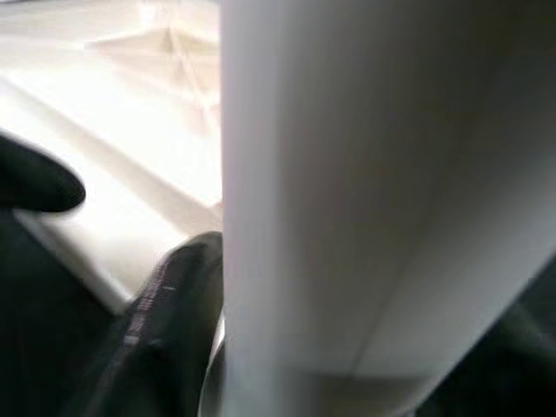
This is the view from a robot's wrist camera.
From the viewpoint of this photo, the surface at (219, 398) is 2.6 inches away.
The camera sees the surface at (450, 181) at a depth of 1.8 inches.
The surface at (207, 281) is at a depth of 2.5 inches.
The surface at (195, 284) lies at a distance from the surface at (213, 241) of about 0.5 inches.
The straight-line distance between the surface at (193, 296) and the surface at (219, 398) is 0.8 inches.
